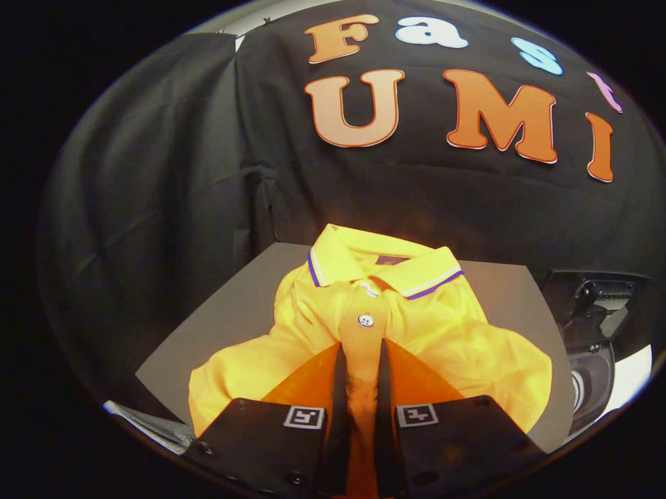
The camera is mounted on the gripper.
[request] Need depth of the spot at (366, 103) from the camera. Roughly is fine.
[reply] Along the camera's viewing axis, the spot at (366, 103) is 53 cm out.
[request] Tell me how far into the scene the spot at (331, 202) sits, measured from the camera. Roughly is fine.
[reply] The image puts the spot at (331, 202) at a depth of 78 cm.
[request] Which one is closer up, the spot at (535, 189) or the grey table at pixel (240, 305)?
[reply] In the depth comparison of the spot at (535, 189) and the grey table at pixel (240, 305), the closer one is the grey table at pixel (240, 305).
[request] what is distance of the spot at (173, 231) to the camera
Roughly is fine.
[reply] The camera is separated from the spot at (173, 231) by 55 cm.
